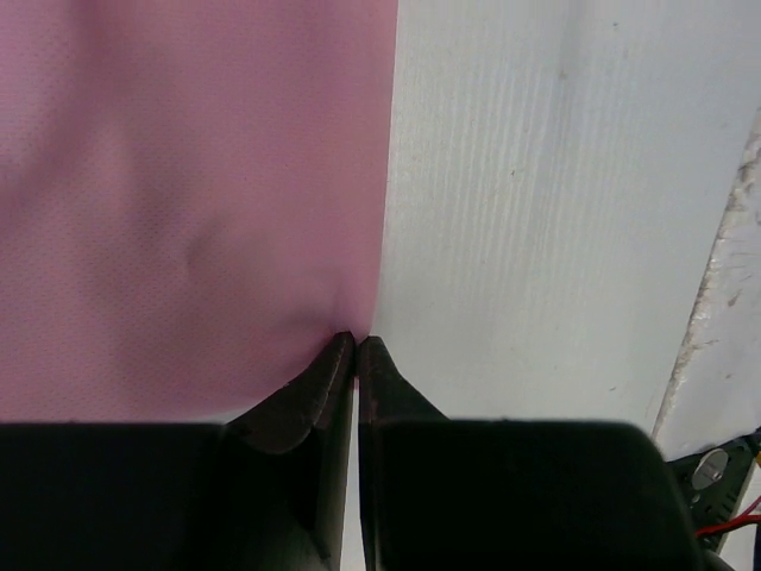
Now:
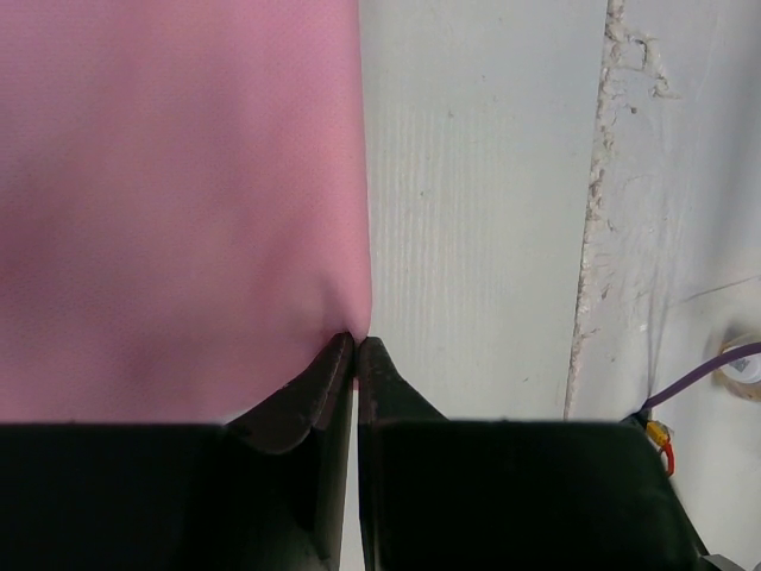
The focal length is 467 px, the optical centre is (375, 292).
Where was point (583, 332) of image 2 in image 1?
[695, 342]
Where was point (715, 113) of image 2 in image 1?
out of view
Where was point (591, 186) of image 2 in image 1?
[742, 168]
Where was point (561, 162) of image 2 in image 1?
[706, 136]
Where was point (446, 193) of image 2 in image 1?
[544, 172]
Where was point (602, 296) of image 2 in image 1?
[729, 303]
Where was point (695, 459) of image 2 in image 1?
out of view
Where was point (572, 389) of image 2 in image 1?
[669, 404]
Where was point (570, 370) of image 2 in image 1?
[670, 383]
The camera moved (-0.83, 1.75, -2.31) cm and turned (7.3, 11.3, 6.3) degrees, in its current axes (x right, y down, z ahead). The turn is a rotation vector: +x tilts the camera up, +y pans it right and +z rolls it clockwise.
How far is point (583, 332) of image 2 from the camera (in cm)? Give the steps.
Same point in image 1: (695, 342)
Lens distortion: small
Without the rotation = (695, 342) rotated by (-7.3, -11.3, -6.3) degrees = (584, 367)
Disparity in y = 367 - 332 = 35 px
Pixels from centre = 367 - 292 = 75 px
Depth = (focal length * move down - pixels from centre * move ahead) / disparity = (467 * 1.75 - 75 * (-2.31)) / 35 = (817.25 - (-173.25)) / 35 = 990.5 / 35 = 28.3 cm
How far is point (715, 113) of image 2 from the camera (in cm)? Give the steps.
Same point in image 1: out of view, so can't triangulate
Estimated depth ≈ 32.5 cm
